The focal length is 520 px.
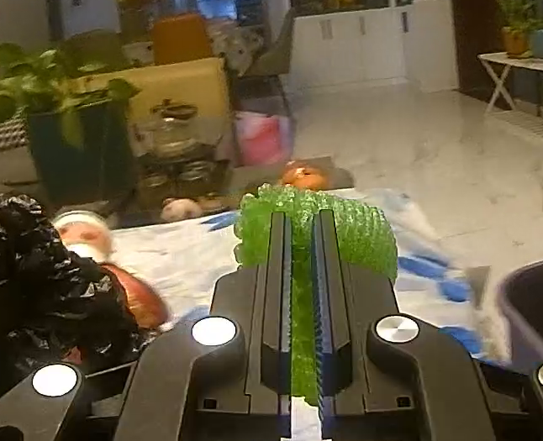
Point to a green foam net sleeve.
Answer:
[362, 234]

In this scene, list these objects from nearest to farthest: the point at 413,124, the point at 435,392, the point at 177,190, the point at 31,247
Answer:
the point at 435,392, the point at 31,247, the point at 177,190, the point at 413,124

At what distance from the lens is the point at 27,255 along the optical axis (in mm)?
198

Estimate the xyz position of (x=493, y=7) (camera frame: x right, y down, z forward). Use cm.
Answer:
(168.1, -154.8, 340.8)

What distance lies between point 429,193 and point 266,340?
217.3 cm

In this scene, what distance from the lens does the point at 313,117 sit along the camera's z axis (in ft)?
13.19

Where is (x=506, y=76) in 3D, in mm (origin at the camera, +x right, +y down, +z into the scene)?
(1589, -924, 3155)

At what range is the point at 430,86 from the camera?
14.781ft

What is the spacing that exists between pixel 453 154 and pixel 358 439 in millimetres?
2698

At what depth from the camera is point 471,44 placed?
13.054 ft

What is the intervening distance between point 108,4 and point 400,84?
3.10 metres

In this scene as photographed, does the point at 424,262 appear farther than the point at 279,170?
No

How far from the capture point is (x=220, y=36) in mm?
3463

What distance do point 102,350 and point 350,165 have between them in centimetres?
260.3

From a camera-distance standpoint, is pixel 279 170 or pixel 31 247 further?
pixel 279 170

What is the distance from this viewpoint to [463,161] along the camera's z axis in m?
2.46

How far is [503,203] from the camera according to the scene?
6.235 feet

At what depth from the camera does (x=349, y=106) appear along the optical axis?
4231mm
